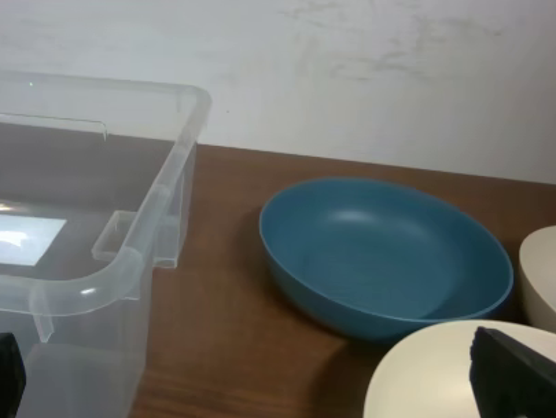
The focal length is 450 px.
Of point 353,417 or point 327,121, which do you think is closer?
point 353,417

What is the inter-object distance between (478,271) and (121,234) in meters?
0.31

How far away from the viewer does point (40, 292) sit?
6.03 inches

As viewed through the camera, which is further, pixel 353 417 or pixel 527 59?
pixel 527 59

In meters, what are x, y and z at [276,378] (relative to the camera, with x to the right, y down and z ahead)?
(-0.002, 0.112, 0.300)

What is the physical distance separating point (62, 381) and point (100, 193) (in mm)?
263

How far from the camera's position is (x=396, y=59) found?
56.3cm

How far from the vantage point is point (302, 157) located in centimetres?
61.8

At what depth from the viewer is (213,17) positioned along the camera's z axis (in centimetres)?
54.7

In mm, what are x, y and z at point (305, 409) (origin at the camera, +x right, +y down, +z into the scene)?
(16, 125, 284)

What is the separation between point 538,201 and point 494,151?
8.2 centimetres

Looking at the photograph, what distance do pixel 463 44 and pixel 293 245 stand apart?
0.34 m

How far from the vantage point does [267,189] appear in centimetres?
52.6

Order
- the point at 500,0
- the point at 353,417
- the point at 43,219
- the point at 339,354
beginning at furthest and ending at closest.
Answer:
the point at 500,0, the point at 43,219, the point at 339,354, the point at 353,417

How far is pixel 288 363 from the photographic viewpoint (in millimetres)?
313

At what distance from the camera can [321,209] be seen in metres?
0.45

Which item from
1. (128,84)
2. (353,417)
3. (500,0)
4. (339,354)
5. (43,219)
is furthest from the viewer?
(500,0)

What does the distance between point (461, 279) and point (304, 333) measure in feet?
0.49

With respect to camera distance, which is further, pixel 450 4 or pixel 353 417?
pixel 450 4

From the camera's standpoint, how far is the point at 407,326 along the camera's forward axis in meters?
0.30

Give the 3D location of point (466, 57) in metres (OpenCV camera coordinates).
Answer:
(0.228, -0.185, 0.557)

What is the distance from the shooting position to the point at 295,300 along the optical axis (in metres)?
0.34

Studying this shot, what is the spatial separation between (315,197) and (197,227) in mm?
121
